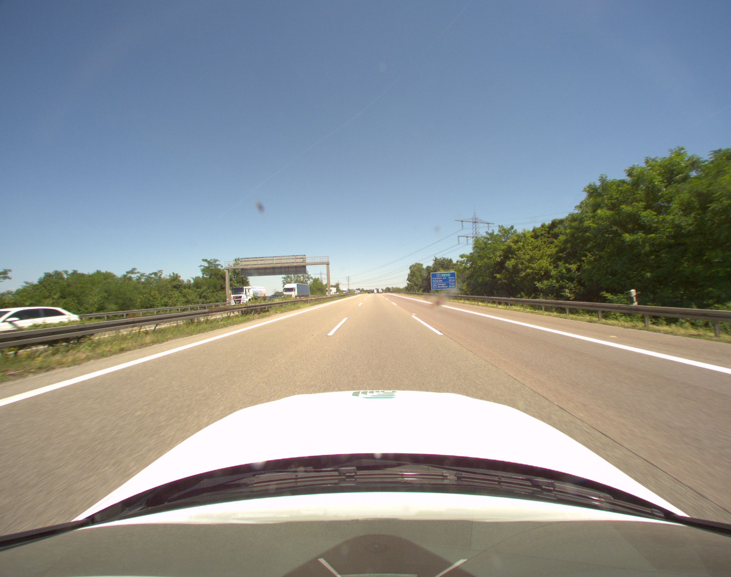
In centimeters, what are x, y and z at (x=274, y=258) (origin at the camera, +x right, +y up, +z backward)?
(-1783, 515, -5086)

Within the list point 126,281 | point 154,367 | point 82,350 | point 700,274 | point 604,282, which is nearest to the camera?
point 154,367

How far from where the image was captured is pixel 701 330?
8.63 metres

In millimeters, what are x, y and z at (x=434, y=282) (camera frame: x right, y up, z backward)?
(11548, 815, -49367)

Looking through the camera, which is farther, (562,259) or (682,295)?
(562,259)

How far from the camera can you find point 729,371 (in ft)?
15.0

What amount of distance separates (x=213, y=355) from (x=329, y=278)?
4408cm

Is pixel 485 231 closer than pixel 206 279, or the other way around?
pixel 485 231

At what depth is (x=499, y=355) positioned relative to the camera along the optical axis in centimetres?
601

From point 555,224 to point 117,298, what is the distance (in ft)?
158

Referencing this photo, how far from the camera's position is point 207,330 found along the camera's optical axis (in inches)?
442

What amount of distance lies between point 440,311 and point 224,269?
184 feet

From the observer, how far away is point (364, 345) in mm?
7421

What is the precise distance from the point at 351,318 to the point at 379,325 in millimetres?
3437

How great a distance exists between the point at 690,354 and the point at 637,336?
2413 millimetres

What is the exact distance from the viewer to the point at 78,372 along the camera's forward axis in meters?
5.53

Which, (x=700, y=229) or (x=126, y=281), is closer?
(x=700, y=229)

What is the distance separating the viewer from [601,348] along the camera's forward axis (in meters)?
6.59

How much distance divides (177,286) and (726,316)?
172 feet

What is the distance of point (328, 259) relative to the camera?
5097 cm

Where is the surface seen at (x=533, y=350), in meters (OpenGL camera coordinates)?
(3.87, -1.48, -6.49)

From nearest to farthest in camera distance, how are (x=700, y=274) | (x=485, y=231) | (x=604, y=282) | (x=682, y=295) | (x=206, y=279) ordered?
(x=700, y=274), (x=682, y=295), (x=604, y=282), (x=485, y=231), (x=206, y=279)

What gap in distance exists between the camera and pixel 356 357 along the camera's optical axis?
614 centimetres
